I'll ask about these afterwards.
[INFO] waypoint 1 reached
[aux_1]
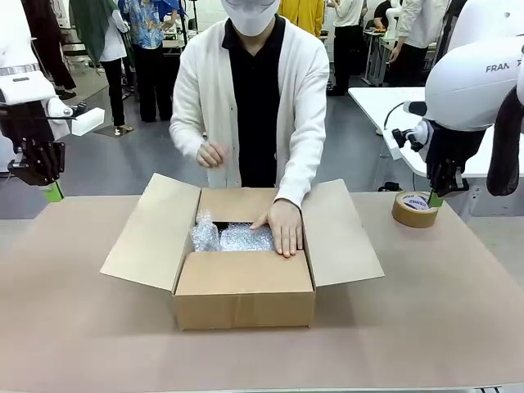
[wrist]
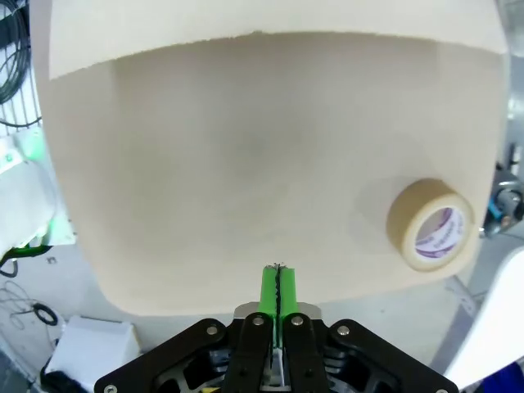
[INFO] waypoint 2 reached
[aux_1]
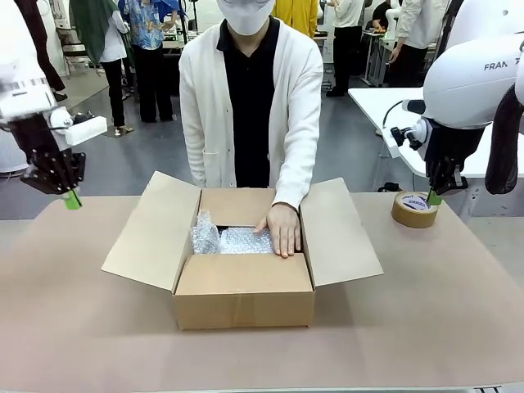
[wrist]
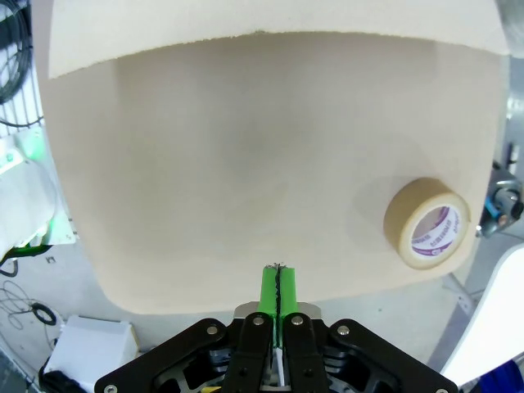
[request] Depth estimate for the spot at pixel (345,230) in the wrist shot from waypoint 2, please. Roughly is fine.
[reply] It's roughly 38 cm from the lens.
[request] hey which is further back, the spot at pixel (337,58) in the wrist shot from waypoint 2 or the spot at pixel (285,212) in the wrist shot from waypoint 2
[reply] The spot at pixel (285,212) in the wrist shot from waypoint 2 lies farther out.
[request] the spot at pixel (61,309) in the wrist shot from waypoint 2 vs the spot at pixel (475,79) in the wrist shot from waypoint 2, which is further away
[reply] The more distant is the spot at pixel (61,309) in the wrist shot from waypoint 2.
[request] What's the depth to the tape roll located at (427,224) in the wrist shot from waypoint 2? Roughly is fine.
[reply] Close to 34 cm.
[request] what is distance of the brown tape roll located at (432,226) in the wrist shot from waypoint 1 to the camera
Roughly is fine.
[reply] Roughly 34 cm.
